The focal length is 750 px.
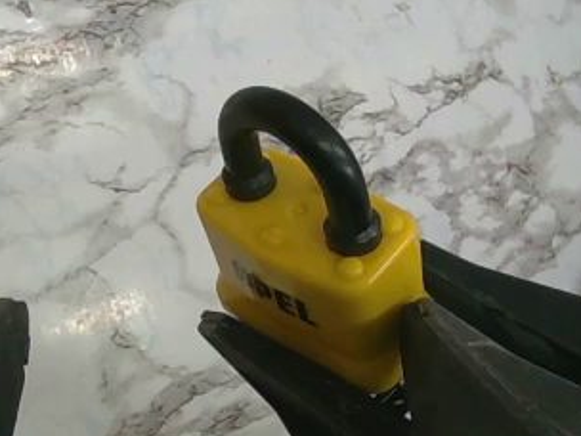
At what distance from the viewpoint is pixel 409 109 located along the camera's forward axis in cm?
47.2

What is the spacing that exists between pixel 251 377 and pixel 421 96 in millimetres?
336

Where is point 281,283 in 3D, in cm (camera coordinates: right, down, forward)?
(-0.2, 1.3, 15.0)

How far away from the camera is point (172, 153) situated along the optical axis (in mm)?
357

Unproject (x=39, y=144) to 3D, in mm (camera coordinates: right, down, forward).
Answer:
(-107, -31, 312)

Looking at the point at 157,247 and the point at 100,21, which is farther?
the point at 157,247

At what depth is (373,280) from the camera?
0.137 metres

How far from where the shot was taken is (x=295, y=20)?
0.407 metres

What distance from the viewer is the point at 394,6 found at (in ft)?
1.512

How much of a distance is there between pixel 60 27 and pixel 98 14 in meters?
0.020

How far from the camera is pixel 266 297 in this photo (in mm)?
158

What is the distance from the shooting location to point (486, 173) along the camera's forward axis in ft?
1.724

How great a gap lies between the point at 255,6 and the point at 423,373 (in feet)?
0.959

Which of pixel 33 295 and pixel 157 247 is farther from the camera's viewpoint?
pixel 157 247

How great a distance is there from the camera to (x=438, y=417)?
12.4cm

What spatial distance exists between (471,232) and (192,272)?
22.8cm

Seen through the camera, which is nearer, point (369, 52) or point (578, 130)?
point (369, 52)

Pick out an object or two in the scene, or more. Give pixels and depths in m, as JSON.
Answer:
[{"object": "yellow padlock", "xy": [314, 274], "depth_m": 0.140}]
